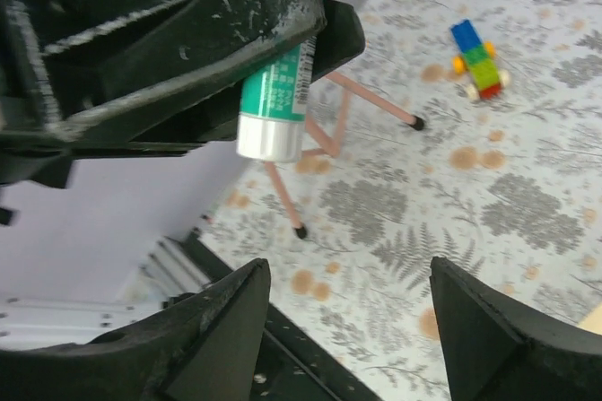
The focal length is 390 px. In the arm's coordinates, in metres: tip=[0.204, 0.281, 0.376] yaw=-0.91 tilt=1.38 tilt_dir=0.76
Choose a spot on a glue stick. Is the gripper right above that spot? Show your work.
Glue stick: pixel (274, 90)
Going straight down, the gripper lands at: (499, 369)
Offset right in the image ~ 0.011 m (measured in the arm's xy plane; from this camera angle, the point appears left of the landing spot)
Offset up in the image ~ 0.028 m
Image right, in the arm's axes = (cos(yaw), sin(yaw)) = (cos(-0.91), sin(-0.91)) = (0.614, -0.790)
Image up, in the arm's axes = (-sin(yaw), cos(yaw)) = (0.790, 0.614)
Move = offset right * image right + offset up * image up = 0.011 * (0.614, -0.790) + 0.028 * (0.790, 0.614) = (0.029, 0.009) m
New position = tip + move = (0.204, 0.281) + (0.029, 0.009) = (0.233, 0.290) m
Distance to move = sqrt(0.029**2 + 0.009**2) = 0.030 m
Lined up (within 0.02 m)? 0.030 >= 0.02, so no
